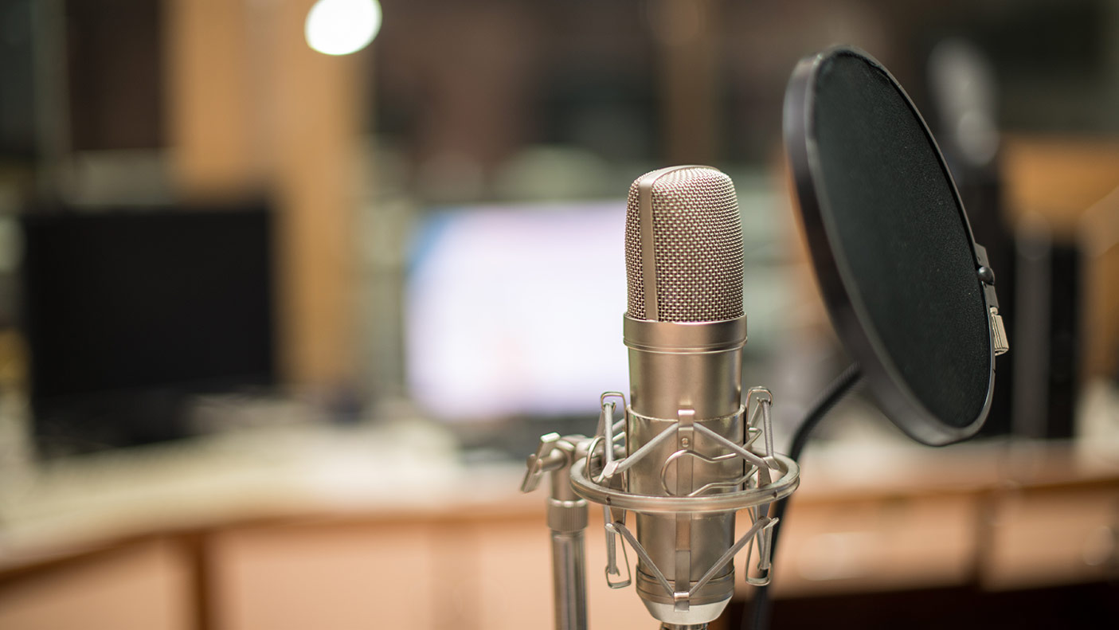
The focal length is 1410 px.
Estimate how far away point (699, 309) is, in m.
0.668
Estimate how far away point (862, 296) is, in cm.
55.8
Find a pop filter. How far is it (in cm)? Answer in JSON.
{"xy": [892, 245], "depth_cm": 59.8}
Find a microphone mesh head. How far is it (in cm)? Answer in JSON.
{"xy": [687, 248], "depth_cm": 67.1}
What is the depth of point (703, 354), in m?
0.661
